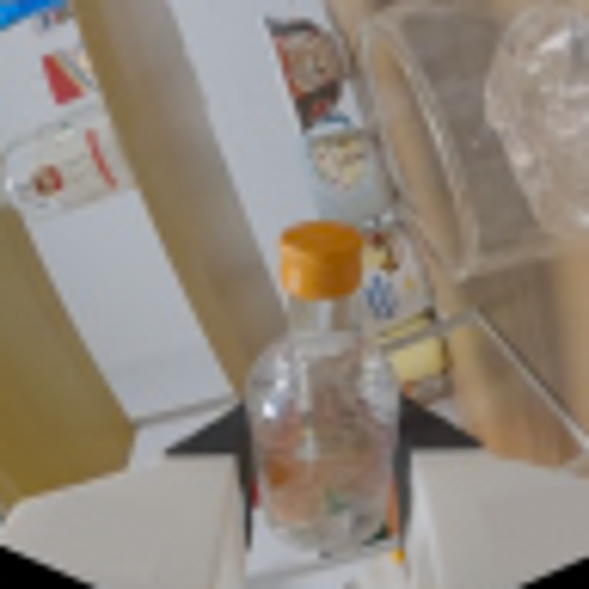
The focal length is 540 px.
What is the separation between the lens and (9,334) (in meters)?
0.325

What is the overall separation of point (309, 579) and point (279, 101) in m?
1.613

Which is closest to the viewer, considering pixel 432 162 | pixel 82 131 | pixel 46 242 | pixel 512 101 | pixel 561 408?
pixel 512 101

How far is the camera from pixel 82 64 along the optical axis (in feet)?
5.928

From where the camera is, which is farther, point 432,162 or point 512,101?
point 432,162

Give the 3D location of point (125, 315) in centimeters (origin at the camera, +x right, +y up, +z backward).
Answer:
(-72.5, -12.1, -226.4)

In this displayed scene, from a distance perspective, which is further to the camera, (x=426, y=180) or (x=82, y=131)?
(x=82, y=131)

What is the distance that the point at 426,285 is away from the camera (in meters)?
0.640

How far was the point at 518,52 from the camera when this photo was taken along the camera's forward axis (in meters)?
0.081

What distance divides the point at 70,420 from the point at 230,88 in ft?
5.726

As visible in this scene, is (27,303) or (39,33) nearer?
(27,303)

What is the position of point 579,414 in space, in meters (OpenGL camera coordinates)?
(0.163, -0.081, -0.280)

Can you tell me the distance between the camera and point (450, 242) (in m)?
0.130

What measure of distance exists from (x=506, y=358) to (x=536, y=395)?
5.4cm

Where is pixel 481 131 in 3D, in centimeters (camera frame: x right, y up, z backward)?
(3.3, 2.7, -8.6)

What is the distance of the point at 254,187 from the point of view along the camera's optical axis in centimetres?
204.8

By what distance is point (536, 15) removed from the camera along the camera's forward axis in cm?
8.0

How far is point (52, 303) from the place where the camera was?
0.395 m

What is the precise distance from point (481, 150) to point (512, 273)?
252 mm

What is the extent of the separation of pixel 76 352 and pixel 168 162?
0.265 metres

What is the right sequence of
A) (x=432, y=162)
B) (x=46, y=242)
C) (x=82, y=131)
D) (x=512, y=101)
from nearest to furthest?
(x=512, y=101) < (x=432, y=162) < (x=82, y=131) < (x=46, y=242)

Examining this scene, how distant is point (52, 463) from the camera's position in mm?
323

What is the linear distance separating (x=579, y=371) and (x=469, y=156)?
0.728 ft
